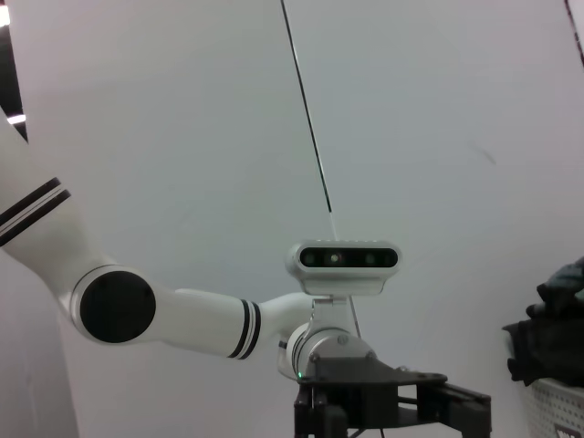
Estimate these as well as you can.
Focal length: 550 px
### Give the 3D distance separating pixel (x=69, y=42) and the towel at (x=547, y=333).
I get 70.4cm.

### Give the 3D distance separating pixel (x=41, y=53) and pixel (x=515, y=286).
I get 72.0cm.

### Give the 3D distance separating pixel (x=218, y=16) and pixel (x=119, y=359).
I get 48.6cm.

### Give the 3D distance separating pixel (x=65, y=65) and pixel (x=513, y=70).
I get 62.2cm.

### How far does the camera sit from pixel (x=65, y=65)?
It's about 77.2cm away.

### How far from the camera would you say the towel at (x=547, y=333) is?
Roughly 53.8cm from the viewpoint.

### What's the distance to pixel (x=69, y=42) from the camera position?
It's 77.6cm away.

